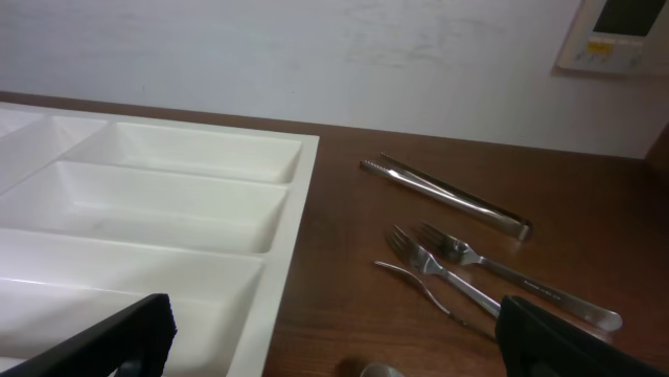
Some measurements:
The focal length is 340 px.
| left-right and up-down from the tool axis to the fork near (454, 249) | right 123 millimetres and down 128 millimetres |
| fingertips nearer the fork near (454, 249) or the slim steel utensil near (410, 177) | the fork |
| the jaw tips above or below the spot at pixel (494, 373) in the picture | above |
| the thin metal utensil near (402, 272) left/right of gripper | right |
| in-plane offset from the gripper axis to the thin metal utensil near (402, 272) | right 67 millimetres and down 137 millimetres |
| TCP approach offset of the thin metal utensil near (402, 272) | 189 millimetres |
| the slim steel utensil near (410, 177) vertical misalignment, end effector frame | down 110 millimetres |
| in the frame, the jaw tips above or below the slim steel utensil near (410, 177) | below |
